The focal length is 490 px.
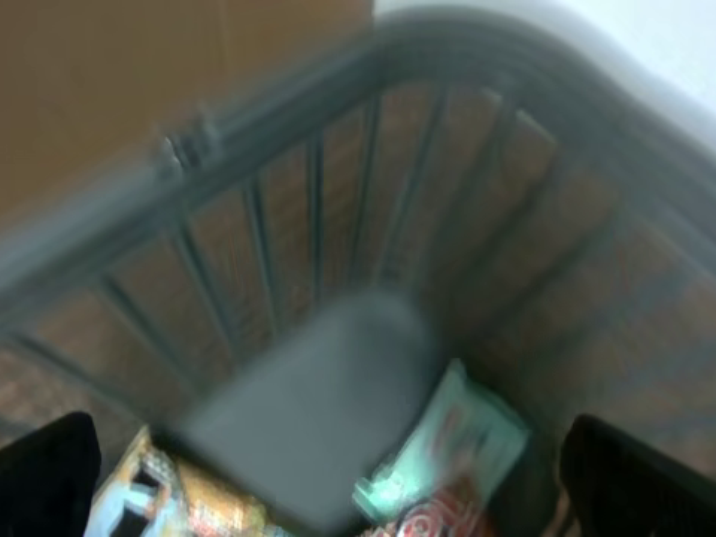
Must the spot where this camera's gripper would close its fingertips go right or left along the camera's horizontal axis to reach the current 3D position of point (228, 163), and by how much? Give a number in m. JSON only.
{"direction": "left", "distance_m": 0.043}

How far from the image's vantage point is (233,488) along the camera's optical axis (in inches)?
13.52

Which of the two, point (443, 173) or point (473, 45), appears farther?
point (443, 173)

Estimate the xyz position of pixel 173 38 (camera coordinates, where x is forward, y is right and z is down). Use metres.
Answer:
(0.409, -0.160, -0.200)

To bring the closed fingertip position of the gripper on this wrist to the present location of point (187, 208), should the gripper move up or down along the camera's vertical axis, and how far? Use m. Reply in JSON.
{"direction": "up", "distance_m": 0.058}

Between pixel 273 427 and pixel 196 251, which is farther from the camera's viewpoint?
pixel 273 427

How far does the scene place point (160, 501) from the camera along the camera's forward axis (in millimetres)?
305

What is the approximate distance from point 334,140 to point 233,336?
0.151m

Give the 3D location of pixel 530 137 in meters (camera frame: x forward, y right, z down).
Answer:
(0.238, 0.082, -0.063)

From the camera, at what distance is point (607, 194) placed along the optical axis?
22.6 cm

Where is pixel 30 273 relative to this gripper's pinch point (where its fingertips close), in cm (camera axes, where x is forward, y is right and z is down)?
(5.7, -10.1, -3.2)

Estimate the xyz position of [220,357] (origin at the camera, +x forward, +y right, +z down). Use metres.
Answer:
(0.322, -0.094, 0.060)

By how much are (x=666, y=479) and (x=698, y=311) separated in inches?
7.43

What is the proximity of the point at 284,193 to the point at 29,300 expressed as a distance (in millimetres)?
116

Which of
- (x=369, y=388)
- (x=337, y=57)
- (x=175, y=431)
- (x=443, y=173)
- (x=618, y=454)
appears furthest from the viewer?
(x=369, y=388)

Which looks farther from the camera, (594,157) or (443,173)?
(443,173)

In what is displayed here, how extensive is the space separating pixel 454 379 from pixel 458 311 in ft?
0.176

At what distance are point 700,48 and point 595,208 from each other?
282mm

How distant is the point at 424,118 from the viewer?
0.255 m

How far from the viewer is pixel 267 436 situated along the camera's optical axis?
0.363 m

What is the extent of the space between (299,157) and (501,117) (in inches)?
4.00

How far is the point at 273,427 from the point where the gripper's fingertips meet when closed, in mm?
291

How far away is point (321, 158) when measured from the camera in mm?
234

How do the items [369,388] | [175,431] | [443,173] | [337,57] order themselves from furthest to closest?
[369,388] > [175,431] > [443,173] > [337,57]

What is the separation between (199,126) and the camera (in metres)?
0.174

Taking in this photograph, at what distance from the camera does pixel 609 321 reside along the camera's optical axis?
0.880ft

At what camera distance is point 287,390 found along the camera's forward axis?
14.91 inches
